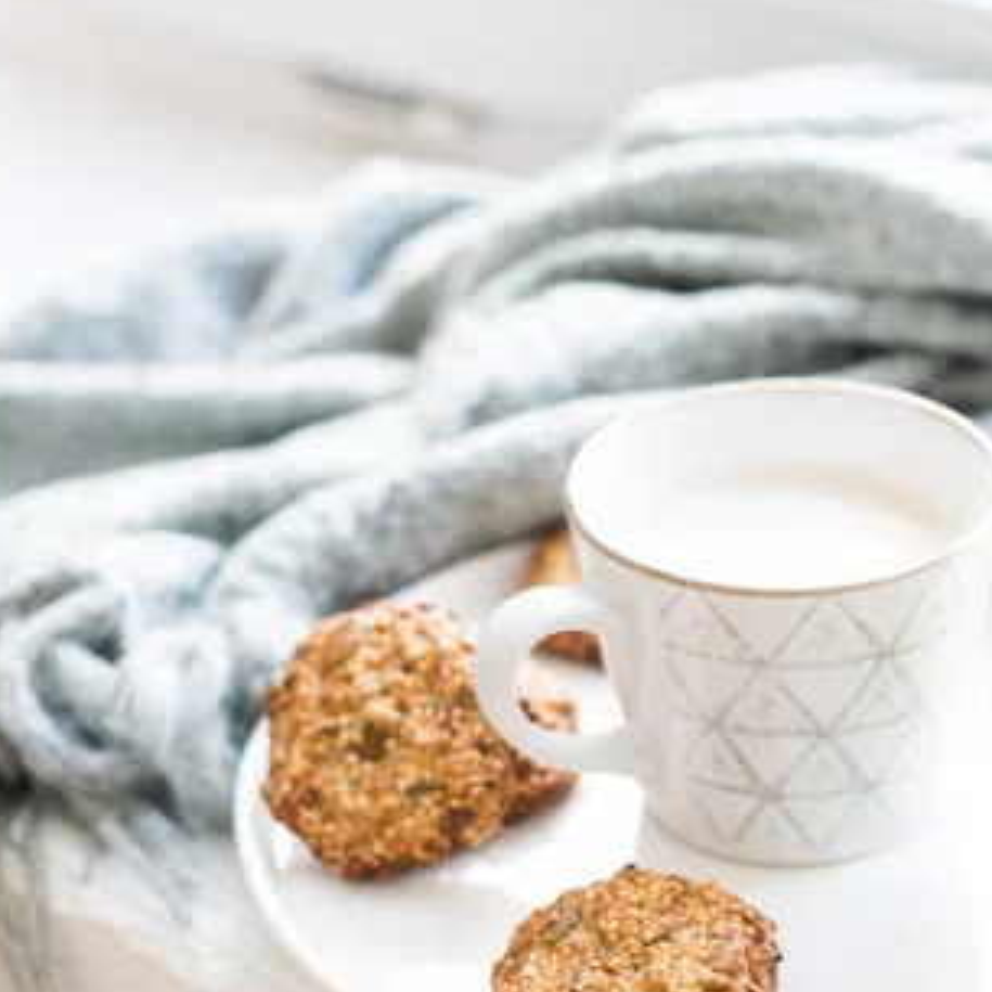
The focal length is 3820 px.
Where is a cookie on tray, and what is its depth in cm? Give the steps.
Location: (398, 743)
Edge pixels: (268, 700), (561, 795)
Apparent size = sqrt((561 - 268)^2 + (795 - 700)^2) = 308 px
Actual size: about 6.2 cm
Depth = focal length * actual size / apparent size = 3820 * 6.2 / 308 = 76.9 cm
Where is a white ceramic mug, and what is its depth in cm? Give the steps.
Location: (772, 609)
Edge pixels: (648, 798), (909, 395)
Apparent size = sqrt((909 - 648)^2 + (798 - 395)^2) = 480 px
Actual size: about 9.5 cm
Depth = focal length * actual size / apparent size = 3820 * 9.5 / 480 = 75.6 cm
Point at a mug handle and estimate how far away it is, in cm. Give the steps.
Location: (512, 658)
Edge pixels: (518, 596), (583, 769)
Apparent size = sqrt((583 - 518)^2 + (769 - 596)^2) = 185 px
Actual size: about 3.6 cm
Depth = focal length * actual size / apparent size = 3820 * 3.6 / 185 = 74.3 cm
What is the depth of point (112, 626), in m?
0.840
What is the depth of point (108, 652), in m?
0.845
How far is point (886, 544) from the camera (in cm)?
76.4
